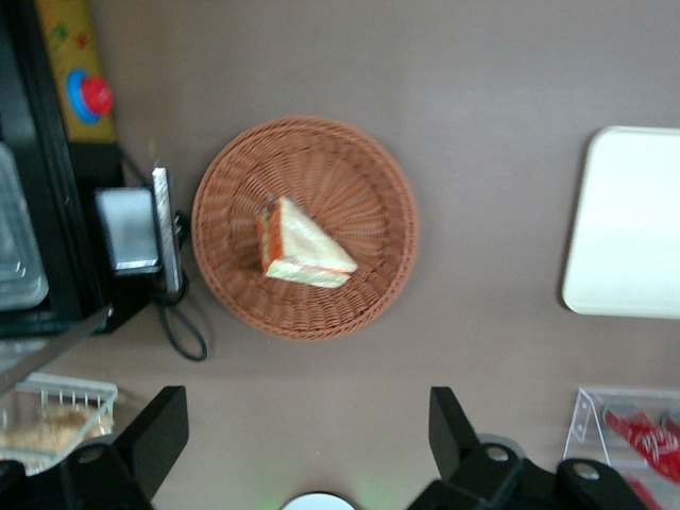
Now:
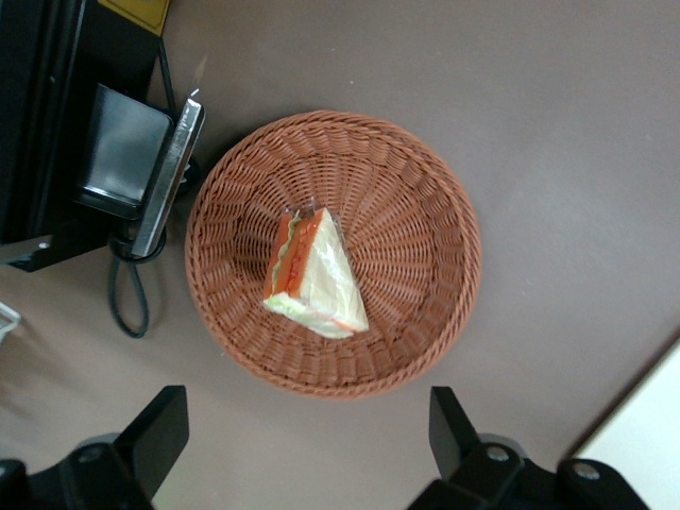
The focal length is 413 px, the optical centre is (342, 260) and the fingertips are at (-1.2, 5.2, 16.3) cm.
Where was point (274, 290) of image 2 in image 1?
[269, 263]
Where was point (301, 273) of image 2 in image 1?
[280, 243]
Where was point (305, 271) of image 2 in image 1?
[282, 240]
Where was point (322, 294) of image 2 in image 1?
[303, 251]
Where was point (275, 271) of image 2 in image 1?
[265, 252]
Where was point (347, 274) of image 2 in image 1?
[320, 233]
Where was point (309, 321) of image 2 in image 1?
[307, 277]
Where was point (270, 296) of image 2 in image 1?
[268, 269]
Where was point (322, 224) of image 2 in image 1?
[283, 207]
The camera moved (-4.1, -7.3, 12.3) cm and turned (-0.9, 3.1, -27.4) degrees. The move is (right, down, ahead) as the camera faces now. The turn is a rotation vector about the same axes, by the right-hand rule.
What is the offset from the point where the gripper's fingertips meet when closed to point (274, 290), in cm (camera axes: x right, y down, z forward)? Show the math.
Same point in image 1: (269, 263)
Lens distortion: small
With the camera's turn undone = (269, 263) rotated by (0.9, -3.1, 27.4) degrees = (255, 217)
Disparity in y = 217 − 290 = -73 px
Pixels from centre = 217 − 260 = -43 px
Depth = (focal length × move down − pixels from centre × move ahead) ÷ disparity = (413 × (-7.3) − (-43) × 12.3) ÷ (-73) = (-3014.9 − (-528.9)) ÷ (-73) = -2486 ÷ (-73) = 34.1 cm
Right of the camera = (x − centre x) × depth ÷ focal length = (274 − 342) × 34.1 ÷ 413 = -5.6 cm
Down from the camera = (y − centre y) × depth ÷ focal length = (290 − 260) × 34.1 ÷ 413 = 2.5 cm
From the fingertips = (right, down, depth) − fingertips = (-5.6, 2.5, 34.1) − (-1.2, 5.2, 16.3) = (-4.4, -2.7, 17.8) cm
Is that point where the fingertips would close? no
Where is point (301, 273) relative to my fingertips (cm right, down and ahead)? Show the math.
Same point in image 1: (280, 243)
Lens distortion: small
With the camera's turn undone = (280, 243) rotated by (0.9, -3.1, 27.4) degrees = (274, 204)
Disparity in y = 204 − 273 = -69 px
Pixels from centre = 204 − 260 = -56 px
Depth = (focal length × move down − pixels from centre × move ahead) ÷ disparity = (413 × (-7.3) − (-56) × 12.3) ÷ (-69) = (-3014.9 − (-688.8)) ÷ (-69) = -2326.1 ÷ (-69) = 33.7 cm
Right of the camera = (x − centre x) × depth ÷ focal length = (301 − 342) × 33.7 ÷ 413 = -3.3 cm
Down from the camera = (y − centre y) × depth ÷ focal length = (273 − 260) × 33.7 ÷ 413 = 1.1 cm
From the fingertips = (right, down, depth) − fingertips = (-3.3, 1.1, 33.7) − (-1.2, 5.2, 16.3) = (-2.1, -4.1, 17.4) cm
Is that point where the fingertips would close? no
